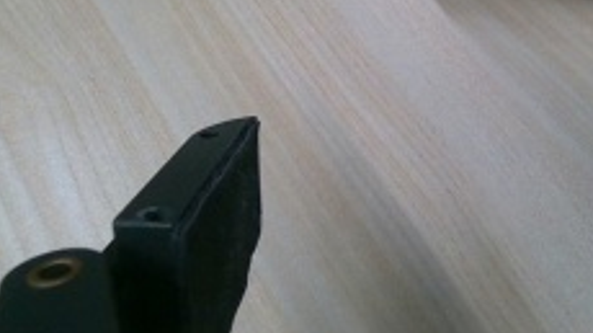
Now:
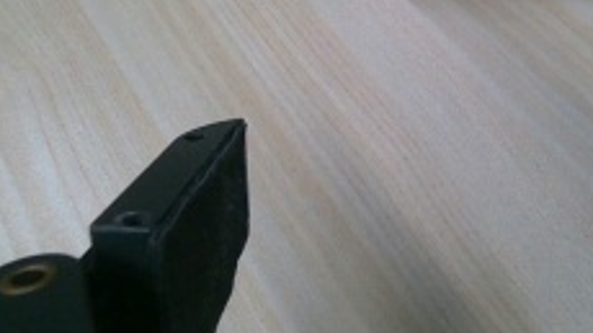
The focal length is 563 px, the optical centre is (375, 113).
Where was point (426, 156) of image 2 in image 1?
[470, 188]
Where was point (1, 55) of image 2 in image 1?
[20, 70]
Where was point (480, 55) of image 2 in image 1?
[527, 80]
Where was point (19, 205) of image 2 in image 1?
[39, 232]
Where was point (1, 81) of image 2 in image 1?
[20, 97]
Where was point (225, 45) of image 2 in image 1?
[256, 63]
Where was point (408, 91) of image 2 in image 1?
[450, 117]
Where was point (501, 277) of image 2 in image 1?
[551, 322]
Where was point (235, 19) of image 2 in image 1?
[267, 36]
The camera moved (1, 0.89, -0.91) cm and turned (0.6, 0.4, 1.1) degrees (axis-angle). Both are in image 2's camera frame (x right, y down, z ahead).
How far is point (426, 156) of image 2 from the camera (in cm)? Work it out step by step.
Same point in image 1: (470, 188)
Lens distortion: small
With the camera's turn undone = (470, 188) rotated by (-0.6, -0.4, -1.1) degrees = (468, 192)
Disparity in x = 468 - 426 = 42 px
Pixels from centre = 468 - 375 = 93 px
Depth = (focal length × move right - pixels from centre × move ahead) / disparity = (563 × 1 - 93 × (-0.91)) / 42 = (563 - (-84.63)) / 42 = 647.63 / 42 = 15.4 cm
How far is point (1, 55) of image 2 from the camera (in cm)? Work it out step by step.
Same point in image 1: (20, 70)
Lens distortion: small
With the camera's turn undone = (20, 70) rotated by (-0.6, -0.4, -1.1) degrees = (14, 83)
Disparity in y = 83 - 55 = 28 px
Pixels from centre = 83 - 113 = -30 px
Depth = (focal length × move down - pixels from centre × move ahead) / disparity = (563 × 0.89 - (-30) × (-0.91)) / 28 = (501.07 - 27.3) / 28 = 473.77 / 28 = 16.9 cm
